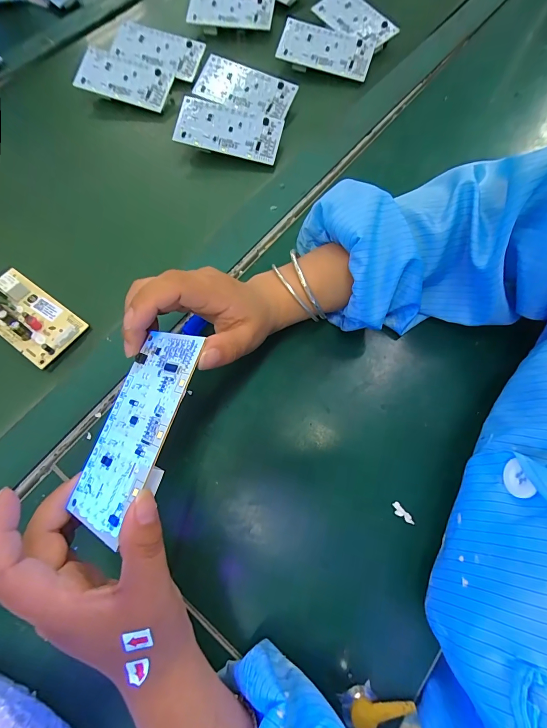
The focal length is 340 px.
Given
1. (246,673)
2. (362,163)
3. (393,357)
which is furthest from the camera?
(362,163)

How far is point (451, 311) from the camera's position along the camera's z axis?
0.977 feet

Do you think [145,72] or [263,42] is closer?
[145,72]

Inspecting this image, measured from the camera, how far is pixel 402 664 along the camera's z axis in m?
0.221

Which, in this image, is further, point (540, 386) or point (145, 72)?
point (145, 72)

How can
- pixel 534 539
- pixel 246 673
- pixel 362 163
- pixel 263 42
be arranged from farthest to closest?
pixel 263 42 → pixel 362 163 → pixel 246 673 → pixel 534 539

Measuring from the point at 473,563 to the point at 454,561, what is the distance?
14 mm

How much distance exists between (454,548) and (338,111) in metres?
0.472

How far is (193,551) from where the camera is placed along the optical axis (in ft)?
0.808

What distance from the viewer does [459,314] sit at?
296 millimetres

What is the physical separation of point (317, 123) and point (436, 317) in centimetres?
29.2

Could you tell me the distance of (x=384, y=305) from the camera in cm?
27.2

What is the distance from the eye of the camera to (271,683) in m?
0.185

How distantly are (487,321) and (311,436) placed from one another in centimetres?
17.6

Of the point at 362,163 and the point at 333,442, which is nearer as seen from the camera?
the point at 333,442

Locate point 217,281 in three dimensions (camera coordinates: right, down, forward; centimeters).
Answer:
(-3.5, -5.1, 21.3)

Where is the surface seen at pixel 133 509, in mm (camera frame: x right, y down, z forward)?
(-67, 70, 162)

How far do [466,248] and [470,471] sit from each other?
0.176m

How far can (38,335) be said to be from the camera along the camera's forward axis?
0.310 m

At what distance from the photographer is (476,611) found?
0.168 meters

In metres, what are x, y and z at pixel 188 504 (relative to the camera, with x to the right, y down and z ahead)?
(-0.066, 0.108, 0.259)

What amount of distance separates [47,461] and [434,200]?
379 mm

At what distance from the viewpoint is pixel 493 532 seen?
0.177 meters
